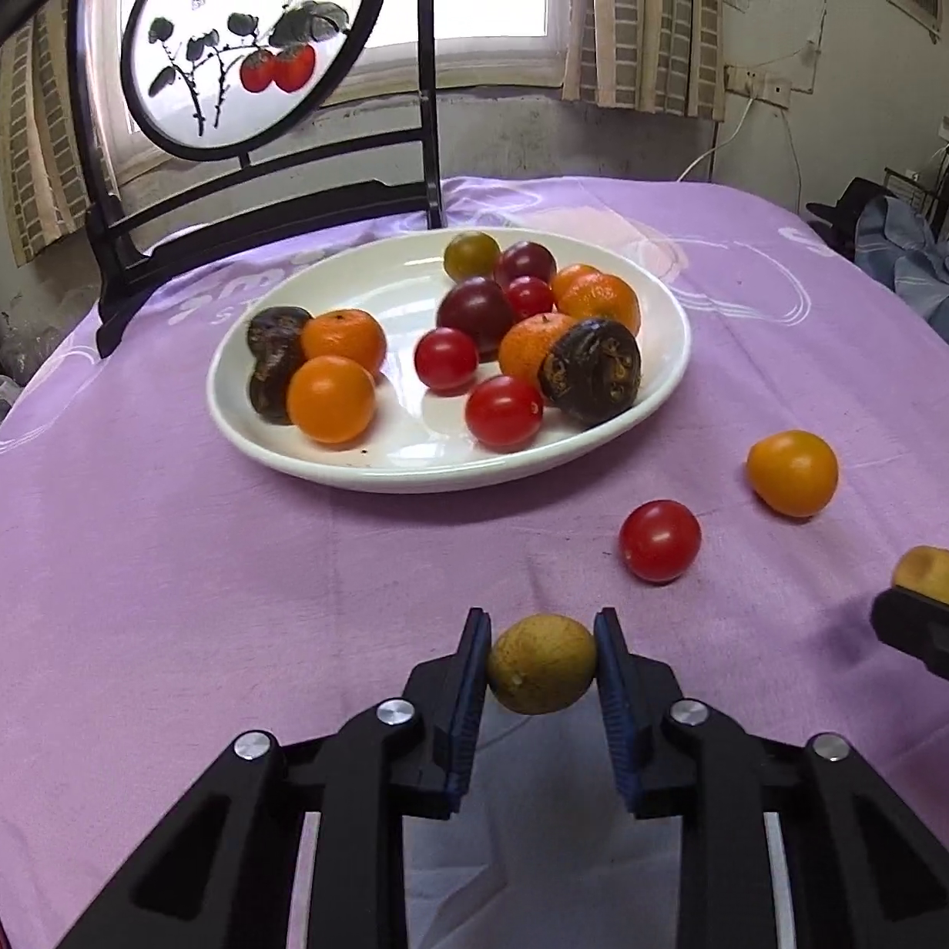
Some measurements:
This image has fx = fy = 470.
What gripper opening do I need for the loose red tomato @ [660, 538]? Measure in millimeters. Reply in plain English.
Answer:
The loose red tomato @ [660, 538] measures 31 mm across.
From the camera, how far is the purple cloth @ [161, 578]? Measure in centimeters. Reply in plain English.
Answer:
Looking through the camera, the purple cloth @ [161, 578] is about 15.9 cm away.
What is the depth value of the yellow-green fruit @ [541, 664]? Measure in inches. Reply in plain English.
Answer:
The yellow-green fruit @ [541, 664] has a depth from the camera of 4.2 in.
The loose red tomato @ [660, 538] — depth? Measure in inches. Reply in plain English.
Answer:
The loose red tomato @ [660, 538] has a depth from the camera of 6.3 in.
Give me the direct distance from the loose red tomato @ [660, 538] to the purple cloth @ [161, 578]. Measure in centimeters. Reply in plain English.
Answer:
The direct distance between the loose red tomato @ [660, 538] and the purple cloth @ [161, 578] works out to 21.0 cm.
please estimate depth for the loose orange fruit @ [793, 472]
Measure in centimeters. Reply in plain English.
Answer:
Relative to the camera, the loose orange fruit @ [793, 472] sits at a depth of 17.4 cm.
